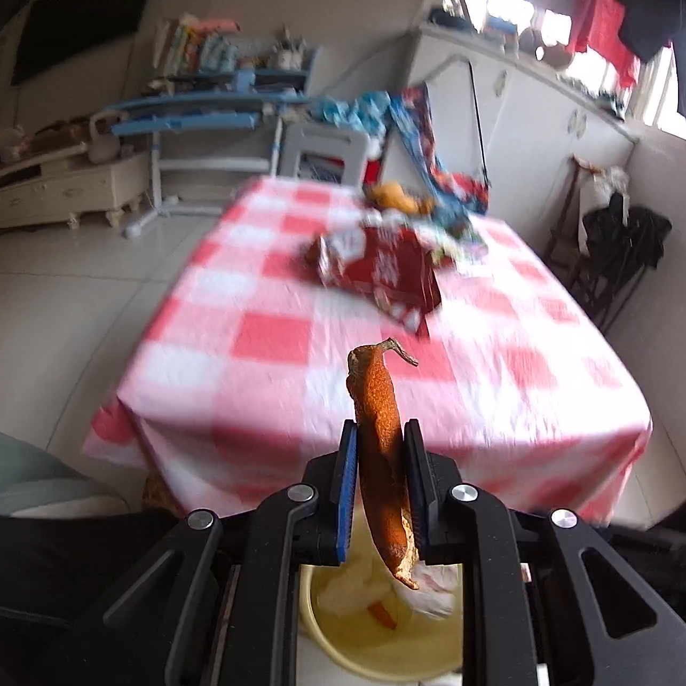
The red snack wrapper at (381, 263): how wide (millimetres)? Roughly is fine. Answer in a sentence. That'd be about 76 mm.
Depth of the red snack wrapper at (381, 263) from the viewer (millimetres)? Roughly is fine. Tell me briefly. Somewhere near 306 mm.
